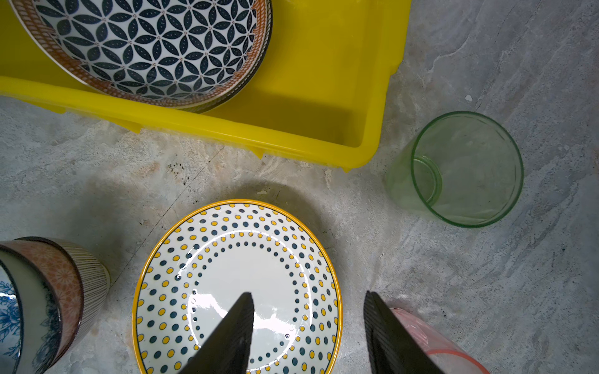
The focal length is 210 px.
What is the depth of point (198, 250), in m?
0.23
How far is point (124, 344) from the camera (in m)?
0.24
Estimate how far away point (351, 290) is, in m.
0.24
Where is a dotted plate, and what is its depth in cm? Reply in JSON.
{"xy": [240, 246], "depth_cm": 23.6}
